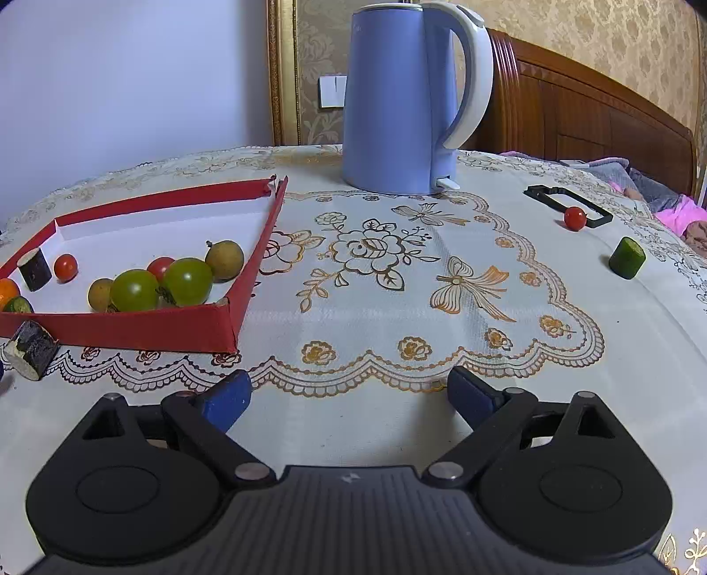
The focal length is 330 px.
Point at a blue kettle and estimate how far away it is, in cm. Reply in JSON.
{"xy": [403, 124], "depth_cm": 31.7}
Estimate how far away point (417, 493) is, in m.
0.05
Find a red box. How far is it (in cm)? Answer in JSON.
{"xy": [210, 326], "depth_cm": 15.9}
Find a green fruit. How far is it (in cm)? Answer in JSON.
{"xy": [133, 290], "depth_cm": 18.1}
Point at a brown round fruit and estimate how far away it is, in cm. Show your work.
Pixel: (224, 258)
Edge pixels: (224, 240), (224, 280)
Span in the image = 280 - 240 = 40 px
True span ≈ 2.8 cm
Distance from the camera = focal length · true span / span in the image = 330 · 2.8 / 40 = 23.1 cm
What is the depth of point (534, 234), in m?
0.29
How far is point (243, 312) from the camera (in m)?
0.19
